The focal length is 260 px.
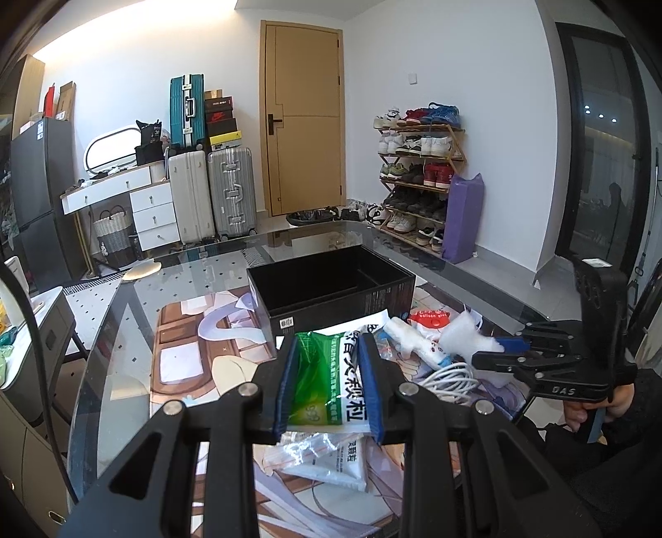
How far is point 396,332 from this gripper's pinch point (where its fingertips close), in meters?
0.144

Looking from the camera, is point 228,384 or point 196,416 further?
point 228,384

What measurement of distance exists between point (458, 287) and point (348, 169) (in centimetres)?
253.6

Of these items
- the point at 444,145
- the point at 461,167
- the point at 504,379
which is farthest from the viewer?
the point at 461,167

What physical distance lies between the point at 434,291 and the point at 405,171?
1618 mm

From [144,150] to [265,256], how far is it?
5.525 feet

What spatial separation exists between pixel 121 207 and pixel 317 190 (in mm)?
1961

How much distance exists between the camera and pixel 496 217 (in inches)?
53.93

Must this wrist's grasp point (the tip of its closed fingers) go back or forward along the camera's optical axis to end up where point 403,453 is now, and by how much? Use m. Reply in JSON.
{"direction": "forward", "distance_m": 0.036}

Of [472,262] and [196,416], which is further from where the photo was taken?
[472,262]

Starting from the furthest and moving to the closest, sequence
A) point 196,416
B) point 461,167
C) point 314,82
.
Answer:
1. point 314,82
2. point 461,167
3. point 196,416

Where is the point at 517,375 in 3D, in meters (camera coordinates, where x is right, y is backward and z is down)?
(0.161, -0.161, 0.086)

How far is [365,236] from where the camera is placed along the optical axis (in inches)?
25.78

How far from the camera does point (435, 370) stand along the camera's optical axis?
0.232m

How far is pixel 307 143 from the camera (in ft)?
7.717

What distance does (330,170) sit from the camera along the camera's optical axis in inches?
102.77

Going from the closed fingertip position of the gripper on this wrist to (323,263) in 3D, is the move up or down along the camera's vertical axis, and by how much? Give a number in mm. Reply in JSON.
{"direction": "up", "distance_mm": 51}

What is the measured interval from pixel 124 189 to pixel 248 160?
994 mm

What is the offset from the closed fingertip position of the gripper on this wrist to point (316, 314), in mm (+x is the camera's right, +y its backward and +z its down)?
(-13, -112, 3)

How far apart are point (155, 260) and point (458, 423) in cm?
70.2

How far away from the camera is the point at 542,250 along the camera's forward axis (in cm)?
114.2

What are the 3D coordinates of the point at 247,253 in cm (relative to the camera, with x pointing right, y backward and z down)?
(-19.2, -57.4, -5.1)

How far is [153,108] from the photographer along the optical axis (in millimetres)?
1411

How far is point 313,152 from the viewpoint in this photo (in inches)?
95.69

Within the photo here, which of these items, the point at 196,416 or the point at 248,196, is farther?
the point at 248,196

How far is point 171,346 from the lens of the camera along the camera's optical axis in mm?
278

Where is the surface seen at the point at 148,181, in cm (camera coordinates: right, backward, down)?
(-131.7, -141.5, -68.1)
